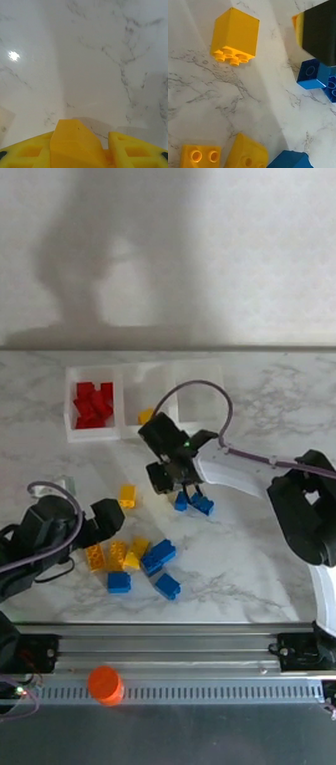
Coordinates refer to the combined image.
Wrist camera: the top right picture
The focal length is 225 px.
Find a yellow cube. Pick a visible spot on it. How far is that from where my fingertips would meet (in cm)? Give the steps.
Where the fingertips would meet: pixel (254, 149), depth ≈ 9.5 cm
Yellow cube: pixel (234, 36), depth ≈ 19.5 cm
Forward = object depth - fingertip depth = 19.5 - 9.5 = 10.0 cm
Right of the fingertips ≈ -1.6 cm
Down from the fingertips ≈ -6.7 cm
Straight-line distance = sqrt(forward^2 + right^2 + down^2) = sqrt(10.0^2 + (-1.6)^2 + (-6.7)^2) = 12.1 cm
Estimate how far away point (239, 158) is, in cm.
19.5
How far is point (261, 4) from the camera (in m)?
0.262
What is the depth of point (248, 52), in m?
0.201
